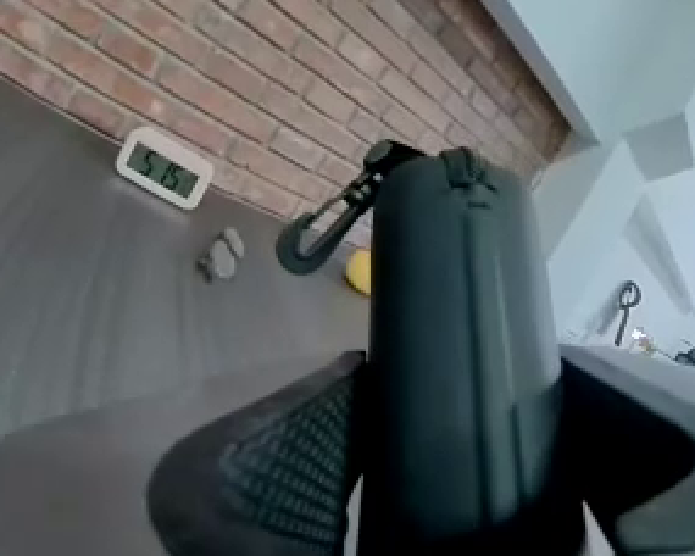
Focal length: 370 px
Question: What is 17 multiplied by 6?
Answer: 17 multiplied by 6 is 102.

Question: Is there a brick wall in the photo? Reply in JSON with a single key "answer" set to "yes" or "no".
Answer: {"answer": "yes"}

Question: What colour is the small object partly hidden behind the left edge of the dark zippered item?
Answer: The partly hidden object is yellow.

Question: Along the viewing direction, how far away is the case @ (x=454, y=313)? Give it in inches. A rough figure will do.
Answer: The camera is 3 in from the case @ (x=454, y=313).

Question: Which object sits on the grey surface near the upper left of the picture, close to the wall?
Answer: It is a small digital clock or display with a white frame.

